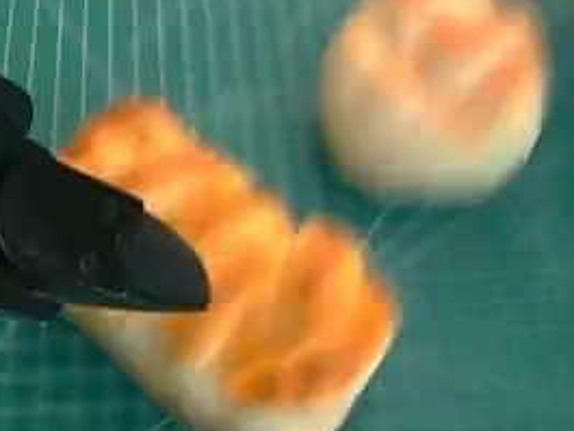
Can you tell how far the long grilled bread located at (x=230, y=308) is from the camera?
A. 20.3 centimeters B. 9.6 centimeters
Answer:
A
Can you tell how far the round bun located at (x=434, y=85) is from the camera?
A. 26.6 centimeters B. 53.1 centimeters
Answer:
A
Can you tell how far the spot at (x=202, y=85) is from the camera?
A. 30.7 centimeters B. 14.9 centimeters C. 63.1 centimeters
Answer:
A
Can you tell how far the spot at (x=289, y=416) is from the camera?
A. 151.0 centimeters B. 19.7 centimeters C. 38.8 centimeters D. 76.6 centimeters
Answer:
B
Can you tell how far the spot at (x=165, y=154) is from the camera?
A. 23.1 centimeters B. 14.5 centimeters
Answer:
A
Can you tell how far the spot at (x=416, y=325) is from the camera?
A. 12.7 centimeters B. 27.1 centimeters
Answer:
B
